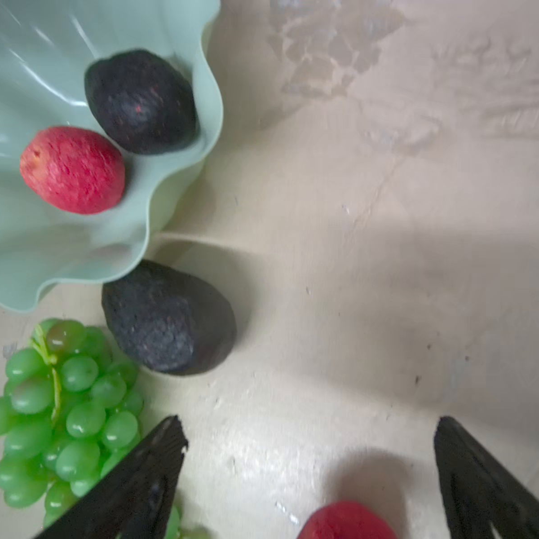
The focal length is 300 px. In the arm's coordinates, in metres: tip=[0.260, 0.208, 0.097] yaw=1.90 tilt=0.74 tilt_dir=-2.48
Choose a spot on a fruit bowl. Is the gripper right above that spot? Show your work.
Fruit bowl: pixel (18, 245)
Where the gripper would land: (347, 394)
Error right in the image: about -0.213 m
Error up in the image: about 0.087 m
Image right, in the arm's axes = (cos(yaw), sin(yaw)) = (cos(1.90), sin(1.90)) = (-0.323, 0.946)
Image up, in the arm's axes = (-sin(yaw), cos(yaw)) = (-0.946, -0.323)
Move = error right * image right + error up * image up = -0.213 * (-0.323, 0.946) + 0.087 * (-0.946, -0.323) = (-0.014, -0.230) m
Goal = tip + move = (0.260, 0.208) + (-0.014, -0.230) = (0.246, -0.022) m
Distance to move = sqrt((-0.014)^2 + (-0.230)^2) = 0.230 m
Lined up (within 0.02 m)? 0.230 >= 0.02, so no
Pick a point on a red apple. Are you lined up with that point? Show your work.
Red apple: pixel (72, 165)
Where the gripper would land: (347, 394)
Error right in the image: about -0.165 m
Error up in the image: about 0.132 m
Image right, in the arm's axes = (cos(yaw), sin(yaw)) = (cos(1.90), sin(1.90)) = (-0.323, 0.946)
Image up, in the arm's axes = (-sin(yaw), cos(yaw)) = (-0.946, -0.323)
Move = error right * image right + error up * image up = -0.165 * (-0.323, 0.946) + 0.132 * (-0.946, -0.323) = (-0.072, -0.199) m
Goal = tip + move = (0.260, 0.208) + (-0.072, -0.199) = (0.188, 0.009) m
Distance to move = sqrt((-0.072)^2 + (-0.199)^2) = 0.212 m
Lined up (within 0.02 m)? 0.212 >= 0.02, so no
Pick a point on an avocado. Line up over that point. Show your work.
Avocado: pixel (138, 92)
Where the gripper would land: (347, 394)
Error right in the image: about -0.109 m
Error up in the image: about 0.162 m
Image right, in the arm's axes = (cos(yaw), sin(yaw)) = (cos(1.90), sin(1.90)) = (-0.323, 0.946)
Image up, in the arm's axes = (-sin(yaw), cos(yaw)) = (-0.946, -0.323)
Move = error right * image right + error up * image up = -0.109 * (-0.323, 0.946) + 0.162 * (-0.946, -0.323) = (-0.118, -0.155) m
Goal = tip + move = (0.260, 0.208) + (-0.118, -0.155) = (0.142, 0.053) m
Distance to move = sqrt((-0.118)^2 + (-0.155)^2) = 0.195 m
Lined up to begin with (within 0.02 m)? 0.195 >= 0.02, so no
